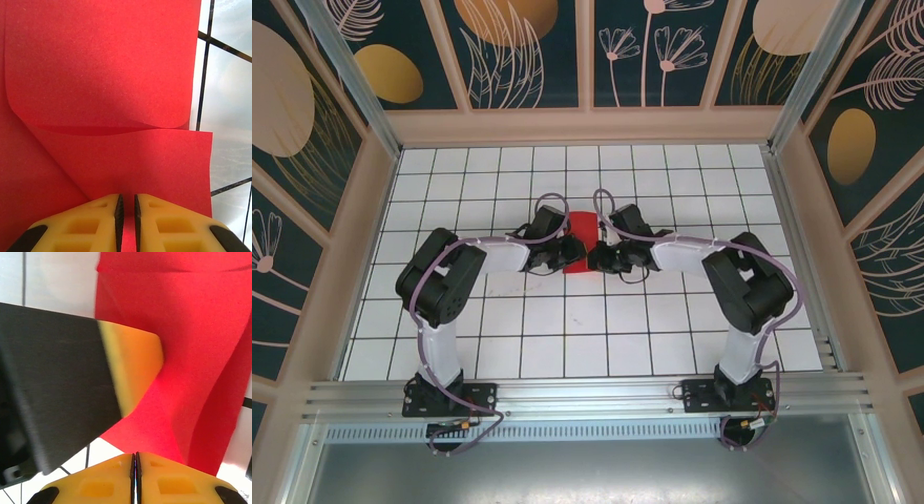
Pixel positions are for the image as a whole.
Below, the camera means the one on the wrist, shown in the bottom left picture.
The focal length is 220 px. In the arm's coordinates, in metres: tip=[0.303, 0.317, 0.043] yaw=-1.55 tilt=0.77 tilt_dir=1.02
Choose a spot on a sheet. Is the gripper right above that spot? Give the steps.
Sheet: at (204, 346)
Where the gripper would land: (171, 444)
Error right in the picture: about 0.018 m
Error up in the picture: about 0.050 m
Picture right, in the arm's axes = (cos(yaw), sin(yaw)) = (cos(-1.55), sin(-1.55)) = (0.021, -1.000)
Picture up, in the arm's axes = (-sin(yaw), cos(yaw)) = (1.000, 0.021)
Move = error right * picture right + error up * picture up = 0.018 * (0.021, -1.000) + 0.050 * (1.000, 0.021) = (0.050, -0.017) m
New position = tip + move = (0.303, 0.317) + (0.050, -0.017) = (0.353, 0.300) m
Length of the move = sqrt(0.050^2 + (-0.017)^2) = 0.053 m
Lined up (within 0.02 m)? 0.053 >= 0.02, so no
